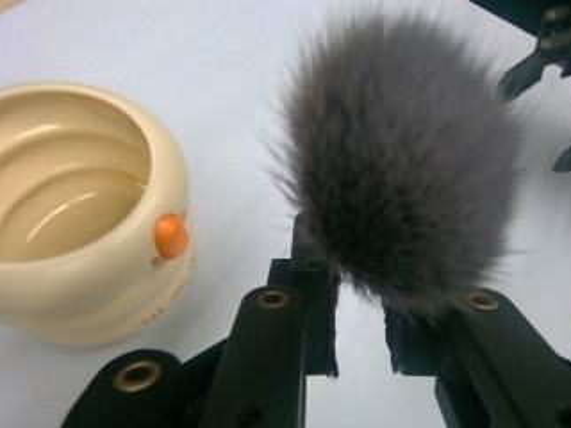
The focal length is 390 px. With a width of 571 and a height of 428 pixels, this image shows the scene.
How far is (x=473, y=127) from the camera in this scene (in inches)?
2.65

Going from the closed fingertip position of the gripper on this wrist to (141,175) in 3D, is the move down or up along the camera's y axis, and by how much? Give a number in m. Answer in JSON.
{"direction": "up", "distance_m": 0.029}

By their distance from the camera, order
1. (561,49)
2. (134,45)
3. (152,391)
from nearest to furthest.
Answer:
1. (152,391)
2. (561,49)
3. (134,45)

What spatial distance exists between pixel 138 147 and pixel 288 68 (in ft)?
0.622

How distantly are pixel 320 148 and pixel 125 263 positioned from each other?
108mm

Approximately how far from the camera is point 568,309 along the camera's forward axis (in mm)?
278

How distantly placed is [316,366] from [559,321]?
28.2 centimetres

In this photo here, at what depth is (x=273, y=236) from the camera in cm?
26.6

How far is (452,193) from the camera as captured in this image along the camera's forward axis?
0.066 m

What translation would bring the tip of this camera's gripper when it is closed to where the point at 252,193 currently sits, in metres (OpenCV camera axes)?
(-0.042, -0.022, 0.167)

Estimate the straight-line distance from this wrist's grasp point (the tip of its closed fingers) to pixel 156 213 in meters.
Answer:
0.083

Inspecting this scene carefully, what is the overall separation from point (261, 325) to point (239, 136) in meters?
0.248

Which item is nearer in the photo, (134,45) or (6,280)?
(6,280)

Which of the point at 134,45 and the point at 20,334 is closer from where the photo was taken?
the point at 20,334

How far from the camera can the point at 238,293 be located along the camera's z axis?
244mm

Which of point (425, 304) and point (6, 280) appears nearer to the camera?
point (425, 304)

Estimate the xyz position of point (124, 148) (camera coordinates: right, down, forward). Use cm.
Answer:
(-8.3, -3.4, 20.8)

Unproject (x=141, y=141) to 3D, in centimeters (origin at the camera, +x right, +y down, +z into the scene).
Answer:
(-6.5, -3.3, 18.2)

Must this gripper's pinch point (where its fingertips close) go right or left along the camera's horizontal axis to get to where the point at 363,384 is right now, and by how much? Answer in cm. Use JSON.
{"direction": "right", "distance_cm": 2.8}

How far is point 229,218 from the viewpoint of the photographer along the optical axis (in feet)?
0.874

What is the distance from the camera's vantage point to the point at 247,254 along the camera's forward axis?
0.843 ft

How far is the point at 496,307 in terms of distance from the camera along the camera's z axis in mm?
68

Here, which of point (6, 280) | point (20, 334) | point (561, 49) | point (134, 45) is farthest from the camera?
point (134, 45)

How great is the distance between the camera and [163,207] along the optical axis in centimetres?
15.8

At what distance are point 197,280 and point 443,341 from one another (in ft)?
0.637

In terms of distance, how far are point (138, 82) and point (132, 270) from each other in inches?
8.00

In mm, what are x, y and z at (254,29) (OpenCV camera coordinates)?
(-28, -170, 358)
